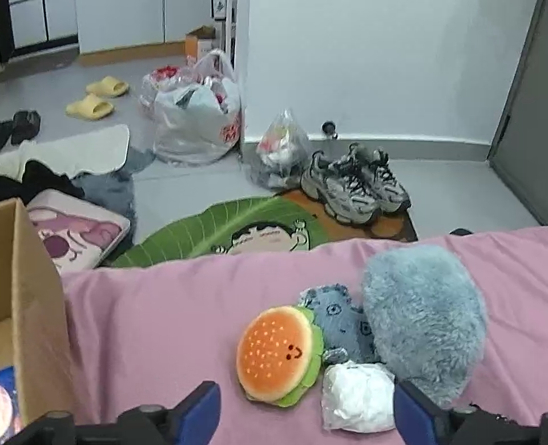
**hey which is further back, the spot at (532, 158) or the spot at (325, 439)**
The spot at (532, 158).

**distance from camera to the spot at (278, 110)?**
49.3 inches.

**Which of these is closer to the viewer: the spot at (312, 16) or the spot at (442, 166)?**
The spot at (312, 16).

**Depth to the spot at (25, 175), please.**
43.1 inches.

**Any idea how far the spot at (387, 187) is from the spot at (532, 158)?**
23.0 inches.

